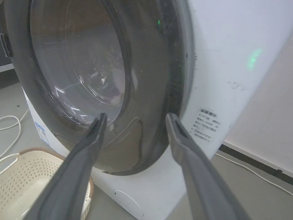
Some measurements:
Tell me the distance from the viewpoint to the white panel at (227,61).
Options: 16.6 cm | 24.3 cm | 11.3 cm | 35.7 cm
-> 16.6 cm
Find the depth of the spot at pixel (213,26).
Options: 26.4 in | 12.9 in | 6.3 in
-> 6.3 in
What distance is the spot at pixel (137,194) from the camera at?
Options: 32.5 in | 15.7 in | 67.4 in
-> 15.7 in
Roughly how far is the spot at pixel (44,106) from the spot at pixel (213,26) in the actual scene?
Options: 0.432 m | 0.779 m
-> 0.432 m
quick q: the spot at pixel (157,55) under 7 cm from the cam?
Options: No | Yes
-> No
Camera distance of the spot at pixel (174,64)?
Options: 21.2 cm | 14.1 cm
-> 14.1 cm
